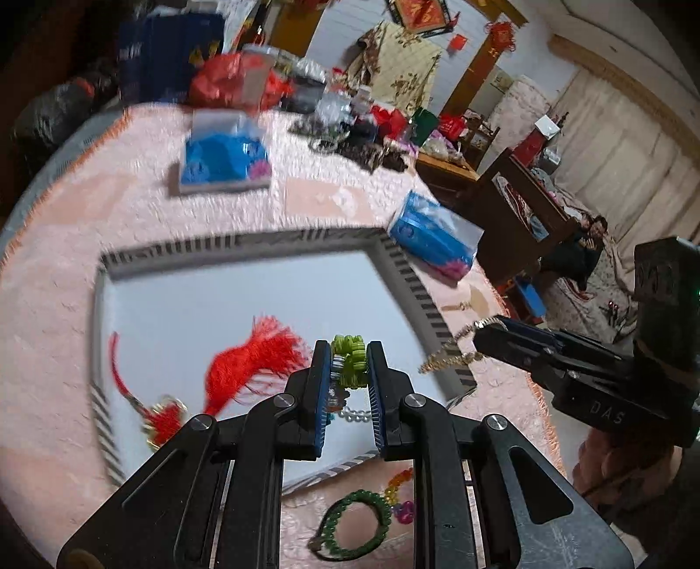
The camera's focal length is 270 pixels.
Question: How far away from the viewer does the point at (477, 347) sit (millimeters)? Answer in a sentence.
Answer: The camera is separated from the point at (477, 347) by 146 millimeters.

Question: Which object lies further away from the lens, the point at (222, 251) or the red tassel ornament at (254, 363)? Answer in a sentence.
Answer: Seen from the camera, of the point at (222, 251) and the red tassel ornament at (254, 363) the further one is the point at (222, 251).

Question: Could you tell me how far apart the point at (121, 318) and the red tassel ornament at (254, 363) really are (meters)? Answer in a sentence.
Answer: The 3D distance between the point at (121, 318) and the red tassel ornament at (254, 363) comes to 0.136 meters.

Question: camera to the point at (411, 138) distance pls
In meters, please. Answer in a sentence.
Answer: From where the picture was taken, the point at (411, 138) is about 1.733 meters away.

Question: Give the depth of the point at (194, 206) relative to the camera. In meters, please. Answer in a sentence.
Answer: Along the camera's viewing axis, the point at (194, 206) is 0.291 meters out.

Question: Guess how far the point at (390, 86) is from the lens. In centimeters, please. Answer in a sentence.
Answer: Relative to the camera, the point at (390, 86) sits at a depth of 217.8 centimeters.

